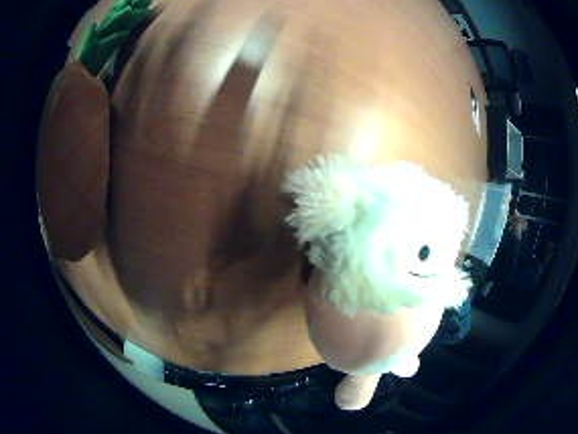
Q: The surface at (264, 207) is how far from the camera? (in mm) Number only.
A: 98
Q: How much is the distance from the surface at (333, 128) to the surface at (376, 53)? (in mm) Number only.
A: 95
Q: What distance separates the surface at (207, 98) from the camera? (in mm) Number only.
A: 64
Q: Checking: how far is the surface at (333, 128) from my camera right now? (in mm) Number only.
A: 89
